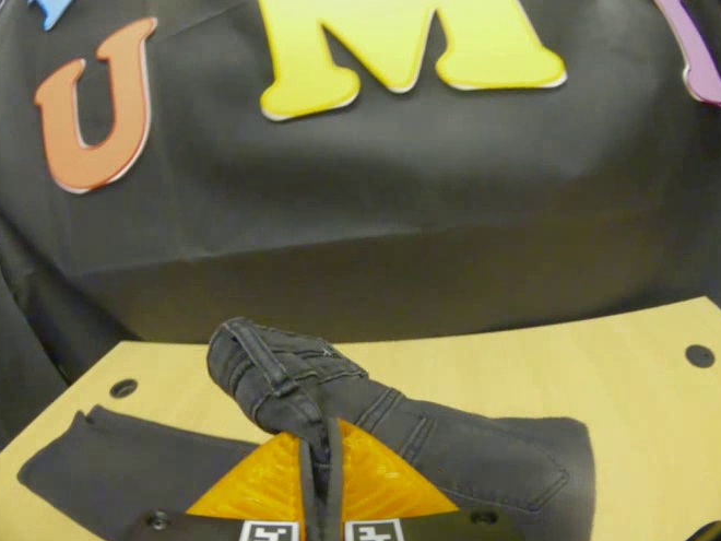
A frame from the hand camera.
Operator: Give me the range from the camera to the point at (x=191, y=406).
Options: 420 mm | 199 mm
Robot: 420 mm
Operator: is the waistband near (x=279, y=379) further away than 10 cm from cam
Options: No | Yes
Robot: Yes
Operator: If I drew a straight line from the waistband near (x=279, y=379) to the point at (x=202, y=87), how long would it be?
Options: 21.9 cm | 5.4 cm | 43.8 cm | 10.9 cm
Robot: 43.8 cm
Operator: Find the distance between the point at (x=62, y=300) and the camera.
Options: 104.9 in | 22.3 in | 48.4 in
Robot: 22.3 in
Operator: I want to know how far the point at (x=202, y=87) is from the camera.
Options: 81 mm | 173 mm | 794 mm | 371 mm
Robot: 371 mm
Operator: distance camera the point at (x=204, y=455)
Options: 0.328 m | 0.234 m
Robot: 0.328 m
